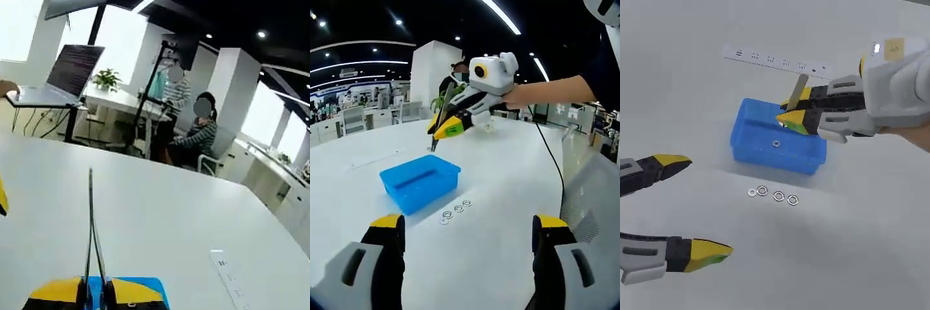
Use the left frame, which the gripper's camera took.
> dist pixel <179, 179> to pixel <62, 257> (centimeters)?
53.1 cm
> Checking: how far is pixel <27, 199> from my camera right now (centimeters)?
34.4 cm
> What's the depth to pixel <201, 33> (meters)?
3.868 m
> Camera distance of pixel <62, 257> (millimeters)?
266 mm
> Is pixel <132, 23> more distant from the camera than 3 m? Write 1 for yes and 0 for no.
1
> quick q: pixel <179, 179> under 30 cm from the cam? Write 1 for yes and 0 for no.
0
